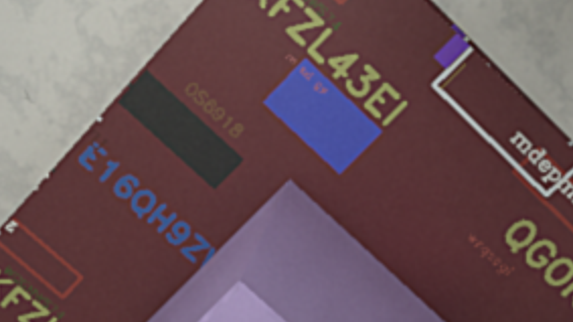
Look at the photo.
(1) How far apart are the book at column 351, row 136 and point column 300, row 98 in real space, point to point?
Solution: ~0.014 meters
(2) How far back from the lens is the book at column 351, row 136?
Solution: ~0.198 meters
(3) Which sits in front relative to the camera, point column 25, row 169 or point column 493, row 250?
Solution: Point column 493, row 250
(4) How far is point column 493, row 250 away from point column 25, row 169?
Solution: ~0.121 meters
